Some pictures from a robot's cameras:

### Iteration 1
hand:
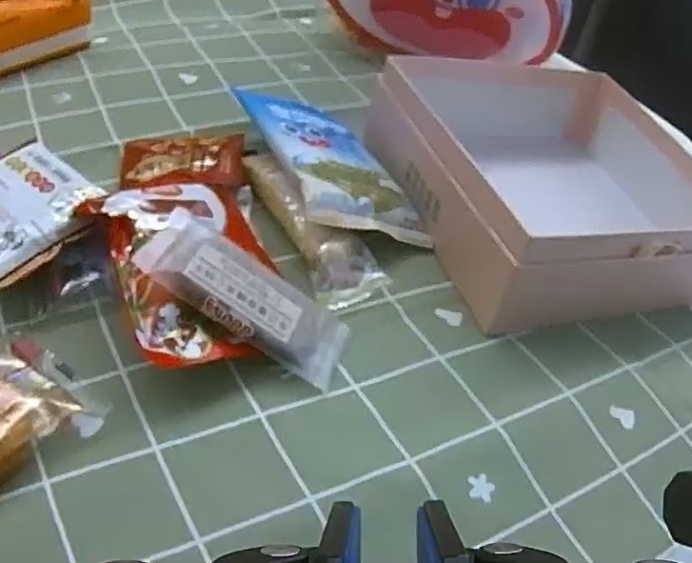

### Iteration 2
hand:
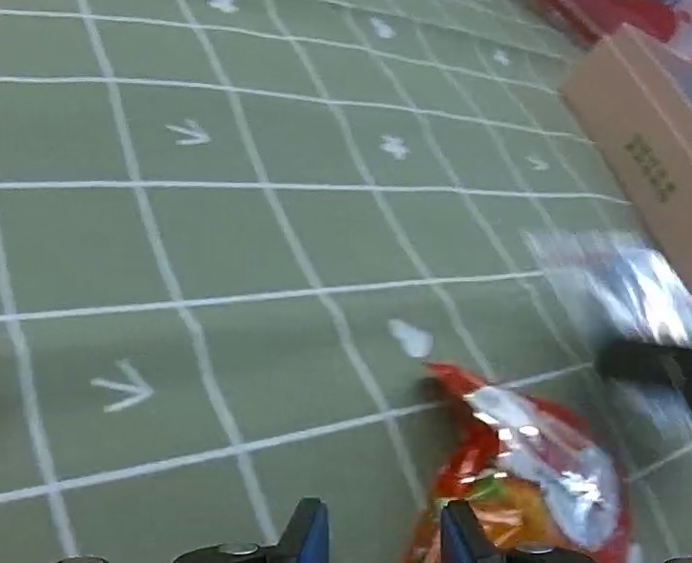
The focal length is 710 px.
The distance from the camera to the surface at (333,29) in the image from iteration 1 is 26 in.
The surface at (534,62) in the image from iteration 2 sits 18 in from the camera.
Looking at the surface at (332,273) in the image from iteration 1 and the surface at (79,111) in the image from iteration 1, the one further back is the surface at (79,111) in the image from iteration 1.
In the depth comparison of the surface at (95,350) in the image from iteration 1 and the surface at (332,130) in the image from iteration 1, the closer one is the surface at (95,350) in the image from iteration 1.
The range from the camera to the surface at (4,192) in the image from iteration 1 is 14 in.
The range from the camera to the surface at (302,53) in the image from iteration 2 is 13 in.
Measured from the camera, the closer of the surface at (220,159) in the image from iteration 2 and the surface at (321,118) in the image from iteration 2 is the surface at (220,159) in the image from iteration 2.
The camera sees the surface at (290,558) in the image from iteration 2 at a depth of 4 in.
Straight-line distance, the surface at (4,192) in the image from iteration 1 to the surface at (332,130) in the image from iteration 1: 9 in.
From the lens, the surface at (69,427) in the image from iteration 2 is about 6 in away.
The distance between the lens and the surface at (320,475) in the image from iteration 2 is 7 in.
